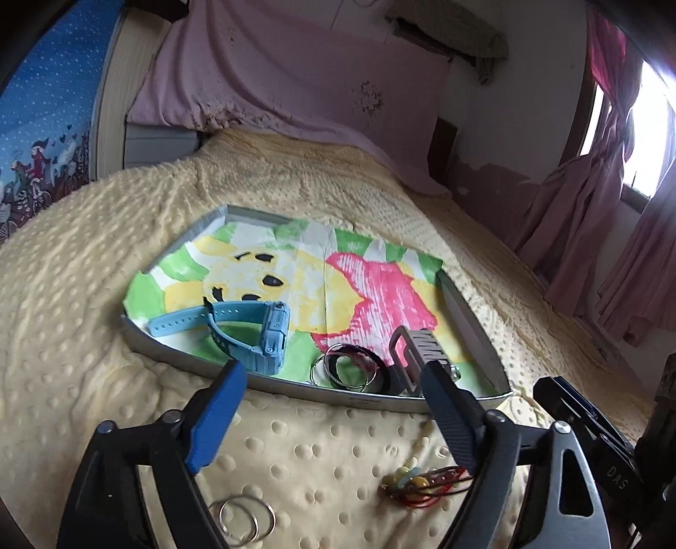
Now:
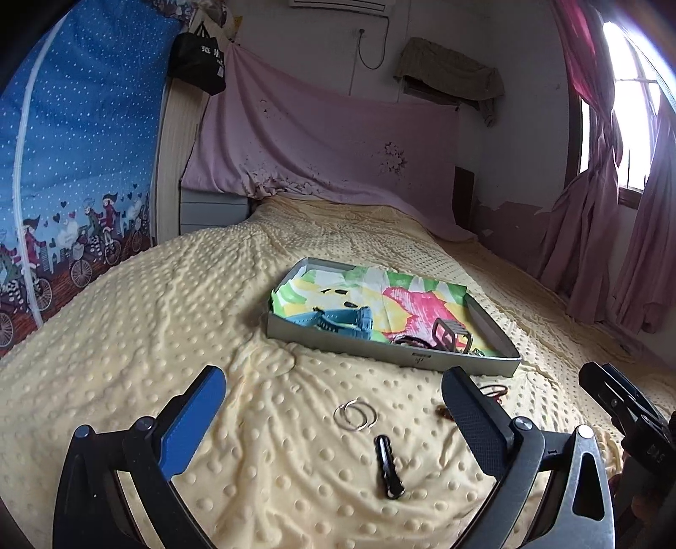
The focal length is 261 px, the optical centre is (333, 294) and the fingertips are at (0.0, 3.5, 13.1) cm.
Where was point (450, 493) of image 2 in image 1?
out of view
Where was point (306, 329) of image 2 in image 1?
[169, 350]
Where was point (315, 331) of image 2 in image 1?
[184, 354]
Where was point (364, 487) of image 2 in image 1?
out of view
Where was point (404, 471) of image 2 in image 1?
out of view
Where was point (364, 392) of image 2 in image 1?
[257, 475]
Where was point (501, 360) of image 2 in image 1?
[486, 398]
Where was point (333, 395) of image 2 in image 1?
[203, 483]
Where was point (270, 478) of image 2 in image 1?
out of view
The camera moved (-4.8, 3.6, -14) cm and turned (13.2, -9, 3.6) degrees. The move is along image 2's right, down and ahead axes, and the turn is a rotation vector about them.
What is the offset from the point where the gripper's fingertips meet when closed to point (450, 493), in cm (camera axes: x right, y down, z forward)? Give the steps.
Match in image 1: out of view, so can't triangulate
Depth by eye ≈ 14.5 cm
Right of the camera ≈ 9.2 cm
Down from the camera ≈ 15.6 cm
Offset = (right, down, depth) - fingertips = (9.2, 15.6, 14.5) - (0.0, 3.5, 13.1) = (9.2, 12.1, 1.4) cm
Between the fingers? no
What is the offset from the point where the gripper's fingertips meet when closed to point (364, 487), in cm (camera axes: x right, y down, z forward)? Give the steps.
Match in image 1: out of view, so can't triangulate
Depth by eye ≈ 15.2 cm
Right of the camera ≈ 2.3 cm
Down from the camera ≈ 14.1 cm
Offset = (right, down, depth) - fingertips = (2.3, 14.1, 15.2) - (0.0, 3.5, 13.1) = (2.3, 10.6, 2.1) cm
Between the fingers? no
